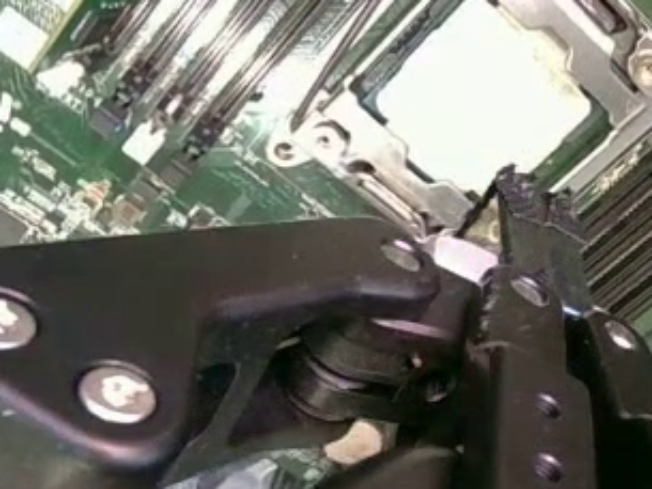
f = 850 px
Compute the depth of the point at (x=13, y=107) in camera coordinates.
23.7 cm
Can you tell if the point at (x=640, y=404) is closer to the camera than the point at (x=112, y=368)?
no
From the camera's point of view, is the point at (x=133, y=379) or the point at (x=546, y=332) farther away?
the point at (x=546, y=332)
what's the real distance the point at (x=640, y=404) to the point at (x=13, y=107)
18.8 cm
What is the distance between the camera and the point at (x=400, y=144)?
21.9 cm
What is the depth value of the point at (x=107, y=423)?
6.9 cm
What's the length of the vector from the point at (x=133, y=379) to the point at (x=112, y=368)?
0.2 cm
